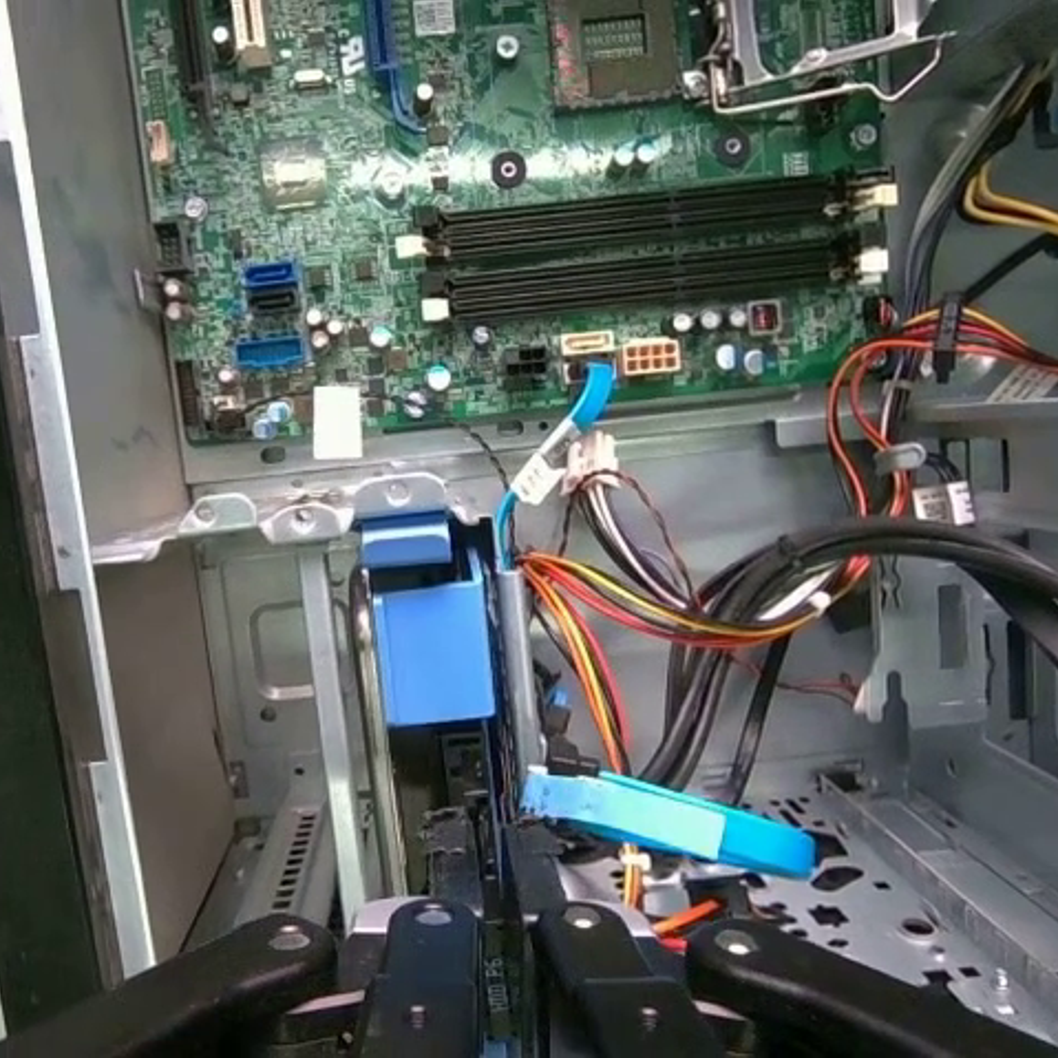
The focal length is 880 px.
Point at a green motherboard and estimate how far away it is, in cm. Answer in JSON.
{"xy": [438, 206], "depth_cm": 29.3}
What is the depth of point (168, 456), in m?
0.294
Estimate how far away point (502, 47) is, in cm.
28.8
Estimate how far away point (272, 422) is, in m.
0.299
